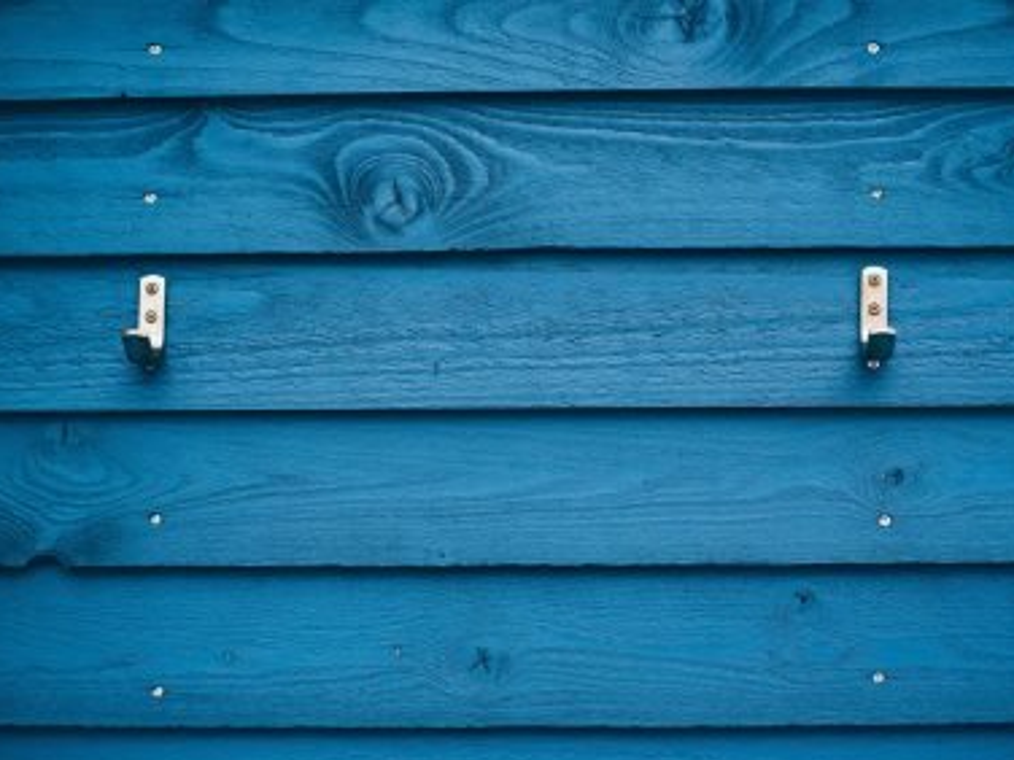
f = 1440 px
**Question:** how long is the thing, the silver hook mounting plate at (875, 316)
Use millimetres. A rough figure will do. Return JSON.
**Answer:** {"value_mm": 80}

**Question:** Find the true width of the silver hook mounting plate at (875, 316). Use millimetres. A rough figure will do. Return JSON.
**Answer:** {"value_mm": 24}

